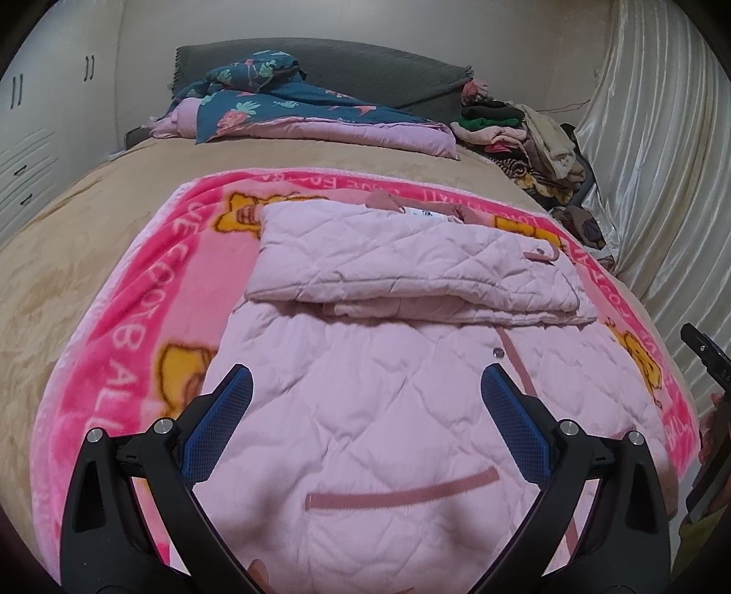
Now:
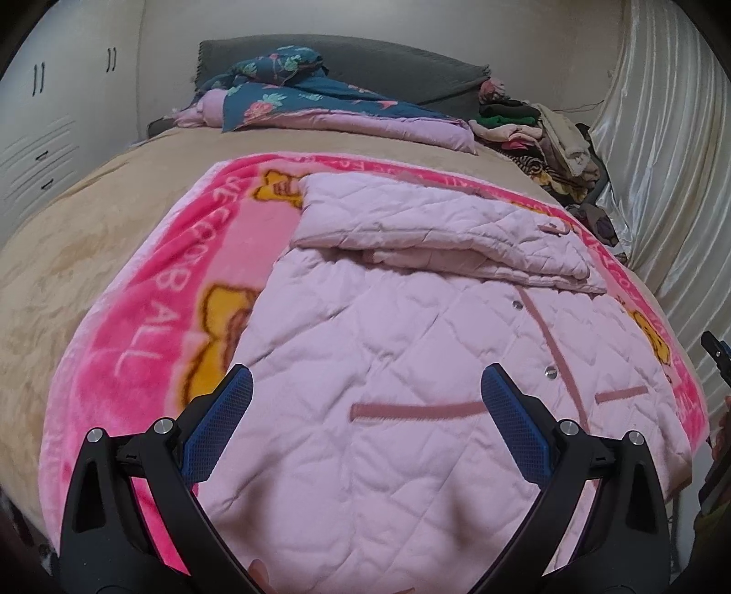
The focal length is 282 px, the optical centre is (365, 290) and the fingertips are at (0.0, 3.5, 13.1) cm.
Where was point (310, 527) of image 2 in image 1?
out of view
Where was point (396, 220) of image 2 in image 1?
[359, 266]
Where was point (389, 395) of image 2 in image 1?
[347, 483]
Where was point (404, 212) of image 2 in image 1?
[370, 254]
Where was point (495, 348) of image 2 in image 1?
[469, 416]
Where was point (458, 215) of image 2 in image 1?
[432, 254]
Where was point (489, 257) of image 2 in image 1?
[467, 301]
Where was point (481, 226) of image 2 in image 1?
[459, 266]
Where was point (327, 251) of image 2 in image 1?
[283, 304]
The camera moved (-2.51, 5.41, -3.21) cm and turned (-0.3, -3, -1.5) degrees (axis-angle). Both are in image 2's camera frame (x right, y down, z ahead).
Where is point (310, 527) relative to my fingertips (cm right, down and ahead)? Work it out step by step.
Match in image 1: out of view, so can't triangulate
Depth by eye ≈ 11.1 cm
Right of the camera ≈ -3.0 cm
Down from the camera ≈ 13.0 cm
Offset = (right, down, depth) − fingertips = (-3.0, 13.0, 11.1) − (0.0, 3.5, 13.1) = (-3.0, 9.5, -2.0) cm
Between the fingers? no
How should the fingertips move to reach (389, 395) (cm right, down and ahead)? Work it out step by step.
Match in image 1: (347, 483)
Lens distortion: too large to triangulate
Depth by eye ≈ 19.1 cm
Right of the camera ≈ 1.8 cm
Down from the camera ≈ 7.5 cm
Offset = (right, down, depth) − fingertips = (1.8, 7.5, 19.1) − (0.0, 3.5, 13.1) = (1.8, 4.0, 6.0) cm
Between the fingers? no
